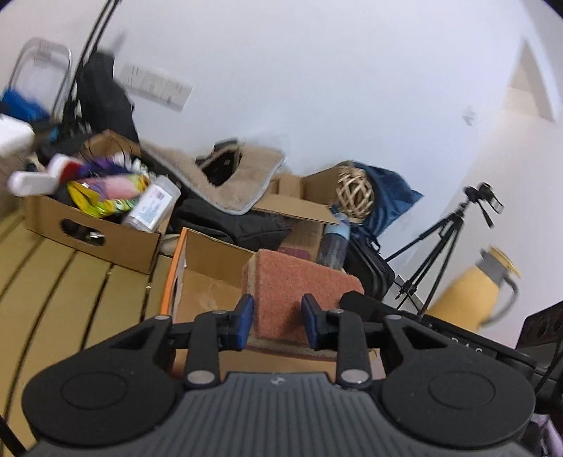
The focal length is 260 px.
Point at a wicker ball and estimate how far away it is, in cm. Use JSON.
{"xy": [354, 191], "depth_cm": 88.1}
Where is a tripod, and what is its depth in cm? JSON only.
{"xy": [448, 227], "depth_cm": 96.9}
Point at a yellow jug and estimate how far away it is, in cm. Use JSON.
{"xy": [466, 305], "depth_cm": 45.0}
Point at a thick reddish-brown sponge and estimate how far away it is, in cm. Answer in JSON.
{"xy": [278, 280], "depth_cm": 16.2}
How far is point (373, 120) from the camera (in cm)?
92.6
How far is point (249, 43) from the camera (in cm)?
68.2
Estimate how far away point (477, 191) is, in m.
0.889
